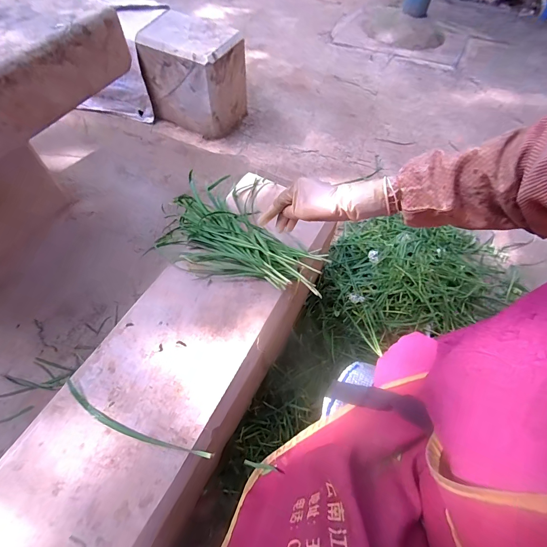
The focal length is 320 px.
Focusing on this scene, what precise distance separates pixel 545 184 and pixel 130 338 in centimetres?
58.0

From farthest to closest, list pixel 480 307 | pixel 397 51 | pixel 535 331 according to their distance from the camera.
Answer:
pixel 397 51 > pixel 480 307 > pixel 535 331

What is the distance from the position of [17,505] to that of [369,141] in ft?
5.061

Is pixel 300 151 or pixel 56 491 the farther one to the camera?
pixel 300 151

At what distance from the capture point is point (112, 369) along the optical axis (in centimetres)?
51.2

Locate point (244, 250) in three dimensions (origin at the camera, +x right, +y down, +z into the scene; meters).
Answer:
(-0.057, -0.044, 0.615)

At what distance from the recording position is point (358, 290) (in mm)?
812

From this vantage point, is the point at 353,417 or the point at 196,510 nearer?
the point at 353,417

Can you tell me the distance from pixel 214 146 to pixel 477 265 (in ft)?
3.500

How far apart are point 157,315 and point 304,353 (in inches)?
15.42

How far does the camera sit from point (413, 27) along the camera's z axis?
2.105 metres

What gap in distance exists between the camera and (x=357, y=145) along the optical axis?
138.7 cm

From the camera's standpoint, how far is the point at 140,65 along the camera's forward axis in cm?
122.5

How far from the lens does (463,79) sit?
1843mm

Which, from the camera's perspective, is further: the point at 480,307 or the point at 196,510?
the point at 480,307

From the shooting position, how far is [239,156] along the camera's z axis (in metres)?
1.297

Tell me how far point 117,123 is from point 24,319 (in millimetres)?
961

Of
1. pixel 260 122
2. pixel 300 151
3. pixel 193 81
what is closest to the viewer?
pixel 193 81

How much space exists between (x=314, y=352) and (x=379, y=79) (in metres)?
1.656

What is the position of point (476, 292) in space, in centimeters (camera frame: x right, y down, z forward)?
(59.5, 5.7, 94.0)

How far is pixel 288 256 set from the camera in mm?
629

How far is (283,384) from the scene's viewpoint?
0.762 meters

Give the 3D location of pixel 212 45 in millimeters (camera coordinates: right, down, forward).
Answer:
(-221, -824, 1158)
